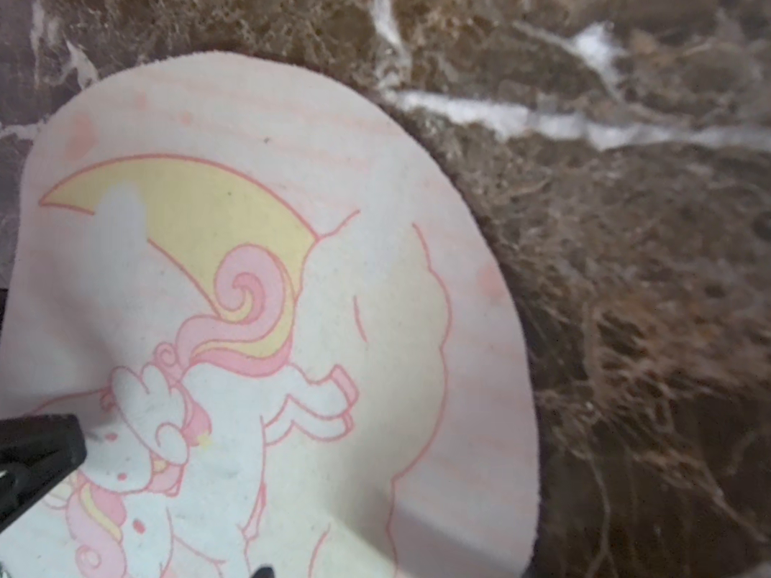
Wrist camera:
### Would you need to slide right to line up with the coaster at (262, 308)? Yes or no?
No

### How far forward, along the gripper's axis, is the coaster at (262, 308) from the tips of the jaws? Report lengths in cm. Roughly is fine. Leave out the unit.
4

